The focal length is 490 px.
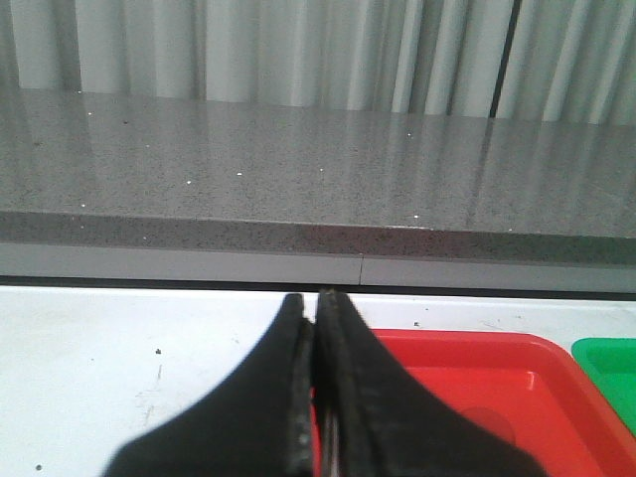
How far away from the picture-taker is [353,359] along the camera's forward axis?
86 mm

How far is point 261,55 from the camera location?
1.13 m

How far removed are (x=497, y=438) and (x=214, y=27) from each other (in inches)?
44.30

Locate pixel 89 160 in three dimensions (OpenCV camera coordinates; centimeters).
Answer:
(-33.2, -8.1, 71.1)

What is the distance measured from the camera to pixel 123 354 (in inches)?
19.12

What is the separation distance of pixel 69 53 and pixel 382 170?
0.81 metres

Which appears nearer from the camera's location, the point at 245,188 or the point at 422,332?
the point at 422,332

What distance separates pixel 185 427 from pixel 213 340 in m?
0.47

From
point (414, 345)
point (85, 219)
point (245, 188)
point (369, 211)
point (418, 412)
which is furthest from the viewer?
point (245, 188)

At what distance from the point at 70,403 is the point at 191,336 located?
12.7 cm

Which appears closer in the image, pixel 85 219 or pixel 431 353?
pixel 431 353

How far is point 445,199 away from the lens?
0.67m

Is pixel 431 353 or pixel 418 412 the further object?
pixel 431 353

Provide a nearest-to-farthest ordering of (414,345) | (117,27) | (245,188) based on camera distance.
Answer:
(414,345) < (245,188) < (117,27)

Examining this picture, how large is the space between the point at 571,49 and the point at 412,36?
1.195 ft

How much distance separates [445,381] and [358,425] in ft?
1.46

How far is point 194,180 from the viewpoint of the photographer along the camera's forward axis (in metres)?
0.67

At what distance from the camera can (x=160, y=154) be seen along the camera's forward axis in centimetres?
75.7

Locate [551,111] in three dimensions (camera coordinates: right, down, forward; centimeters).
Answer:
(55.7, -25.1, 117.8)

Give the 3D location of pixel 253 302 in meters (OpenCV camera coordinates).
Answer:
(-0.077, 0.102, 0.580)

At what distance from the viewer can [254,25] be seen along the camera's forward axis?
1096 millimetres

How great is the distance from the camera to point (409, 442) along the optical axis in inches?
2.45

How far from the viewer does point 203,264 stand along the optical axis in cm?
59.2
